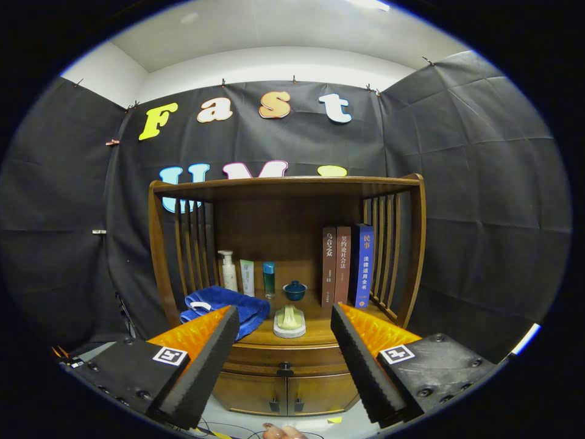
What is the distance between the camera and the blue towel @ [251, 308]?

About 423 mm

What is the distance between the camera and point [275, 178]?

About 347 mm

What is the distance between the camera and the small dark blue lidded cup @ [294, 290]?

About 566 mm

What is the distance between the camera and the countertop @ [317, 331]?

About 394 mm

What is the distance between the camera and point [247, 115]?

About 1078 mm

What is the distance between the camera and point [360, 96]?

About 1138 mm

